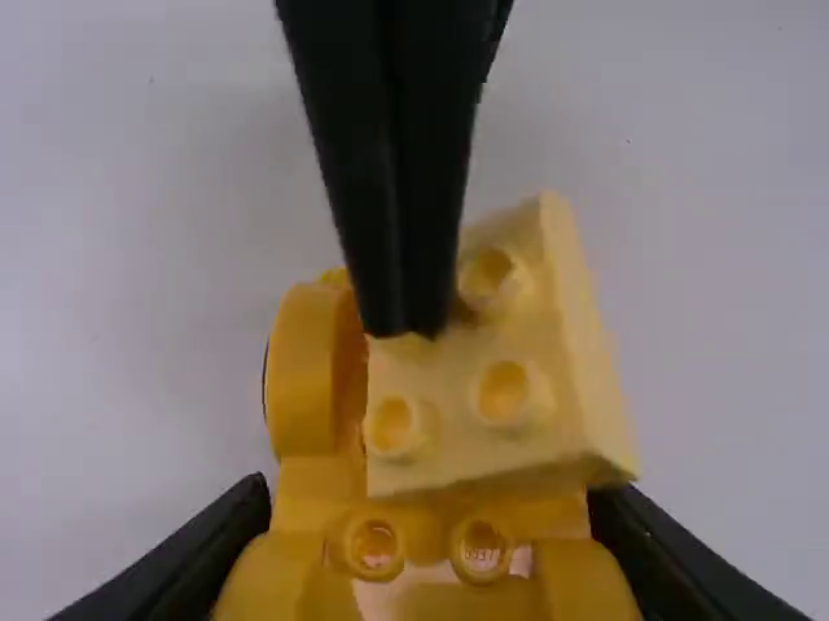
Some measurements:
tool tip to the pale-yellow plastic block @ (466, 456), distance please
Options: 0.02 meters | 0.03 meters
0.03 meters
